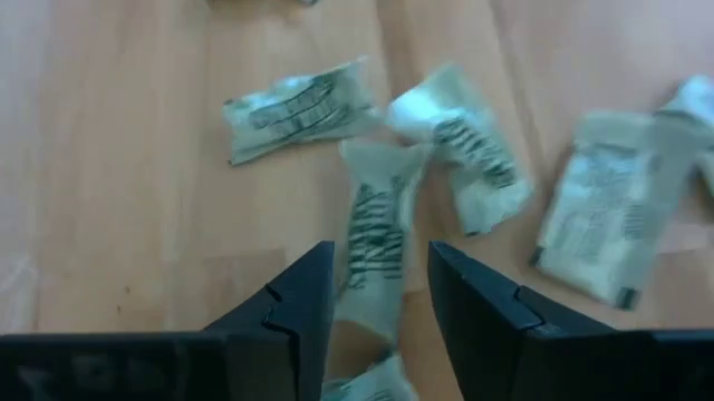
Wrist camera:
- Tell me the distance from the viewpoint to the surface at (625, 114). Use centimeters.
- 12.2 centimeters.
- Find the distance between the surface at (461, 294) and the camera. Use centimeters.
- 8.2 centimeters.
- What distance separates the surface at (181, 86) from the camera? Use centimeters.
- 13.8 centimeters.
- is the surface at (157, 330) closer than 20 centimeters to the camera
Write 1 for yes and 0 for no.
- 1
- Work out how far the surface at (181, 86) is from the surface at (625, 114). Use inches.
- 6.3 inches.
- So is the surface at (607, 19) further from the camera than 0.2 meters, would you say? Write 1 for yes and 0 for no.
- 0
